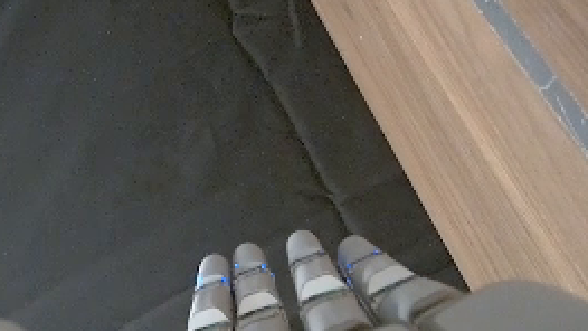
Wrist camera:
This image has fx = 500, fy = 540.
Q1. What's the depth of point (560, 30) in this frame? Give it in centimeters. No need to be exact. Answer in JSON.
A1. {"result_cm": 29}

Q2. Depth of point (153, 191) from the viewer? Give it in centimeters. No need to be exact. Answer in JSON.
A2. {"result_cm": 62}

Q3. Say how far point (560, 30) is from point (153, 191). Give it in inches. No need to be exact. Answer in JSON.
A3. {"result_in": 18}

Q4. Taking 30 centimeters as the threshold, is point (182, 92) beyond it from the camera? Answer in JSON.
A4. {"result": true}

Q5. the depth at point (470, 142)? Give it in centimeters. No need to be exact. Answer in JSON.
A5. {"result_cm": 42}

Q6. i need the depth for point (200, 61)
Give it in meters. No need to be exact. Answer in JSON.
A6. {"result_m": 0.71}

